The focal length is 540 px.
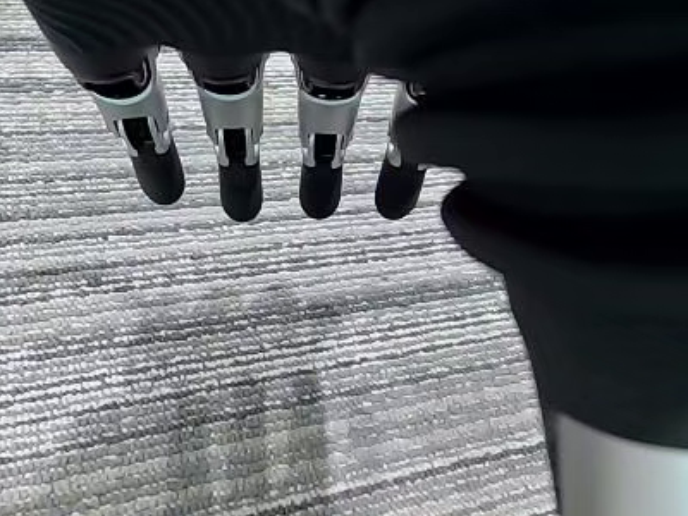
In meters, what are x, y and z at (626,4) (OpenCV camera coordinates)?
(0.021, -0.019, 0.047)

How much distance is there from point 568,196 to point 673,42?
0.01 m

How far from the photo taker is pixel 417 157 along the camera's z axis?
0.07m

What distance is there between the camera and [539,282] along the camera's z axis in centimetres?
5.6

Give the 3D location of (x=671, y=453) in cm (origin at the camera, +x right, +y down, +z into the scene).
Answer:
(3.2, 1.9, 5.6)

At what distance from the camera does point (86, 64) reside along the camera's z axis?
0.281 ft

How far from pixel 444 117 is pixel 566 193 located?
0.050 feet

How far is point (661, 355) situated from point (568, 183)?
0.02 m

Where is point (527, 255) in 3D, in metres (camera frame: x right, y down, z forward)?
(0.018, 0.000, 0.056)

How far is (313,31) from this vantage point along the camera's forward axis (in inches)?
2.95

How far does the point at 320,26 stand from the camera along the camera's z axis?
0.07 meters

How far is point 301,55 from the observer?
84 mm

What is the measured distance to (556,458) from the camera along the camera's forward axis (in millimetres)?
69

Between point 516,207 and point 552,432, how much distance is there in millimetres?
29

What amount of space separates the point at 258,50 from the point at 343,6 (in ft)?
0.07

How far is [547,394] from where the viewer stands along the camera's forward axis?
65 millimetres

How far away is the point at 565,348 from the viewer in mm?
58
